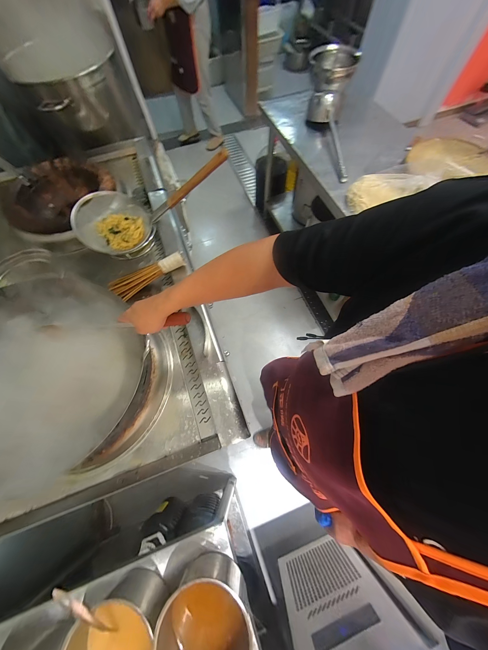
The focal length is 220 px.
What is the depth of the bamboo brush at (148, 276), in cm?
76.5
